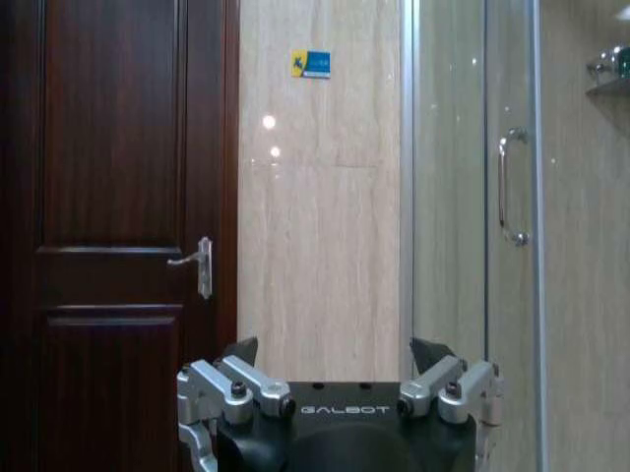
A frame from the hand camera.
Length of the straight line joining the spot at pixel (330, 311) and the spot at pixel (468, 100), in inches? Somewhere around 22.4in.
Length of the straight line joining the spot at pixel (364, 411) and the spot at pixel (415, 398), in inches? Somewhere around 0.8in.
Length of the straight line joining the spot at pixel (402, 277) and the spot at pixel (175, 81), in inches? Somewhere around 34.6in.
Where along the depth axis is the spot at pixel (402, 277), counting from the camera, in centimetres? It's roughly 100.1cm from the lens.
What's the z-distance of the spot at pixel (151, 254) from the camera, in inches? 39.9in or so.
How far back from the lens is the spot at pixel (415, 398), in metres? I'd say 0.129m.
